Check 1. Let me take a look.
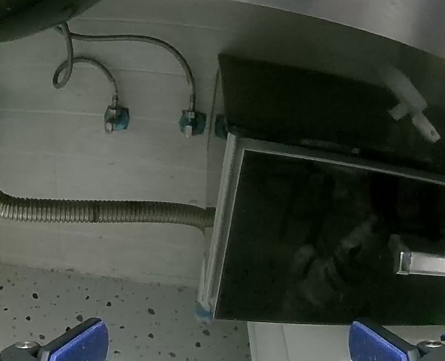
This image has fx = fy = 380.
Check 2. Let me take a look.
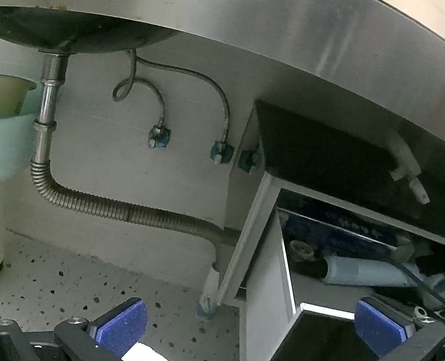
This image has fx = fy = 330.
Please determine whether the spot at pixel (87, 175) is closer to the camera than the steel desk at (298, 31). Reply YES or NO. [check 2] NO.
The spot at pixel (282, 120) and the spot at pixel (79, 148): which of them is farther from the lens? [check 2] spot at pixel (79, 148)
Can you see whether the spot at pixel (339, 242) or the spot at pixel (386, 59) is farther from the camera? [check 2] spot at pixel (339, 242)
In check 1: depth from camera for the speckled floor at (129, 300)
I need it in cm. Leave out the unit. 90.0
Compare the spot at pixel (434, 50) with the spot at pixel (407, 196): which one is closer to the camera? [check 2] spot at pixel (434, 50)
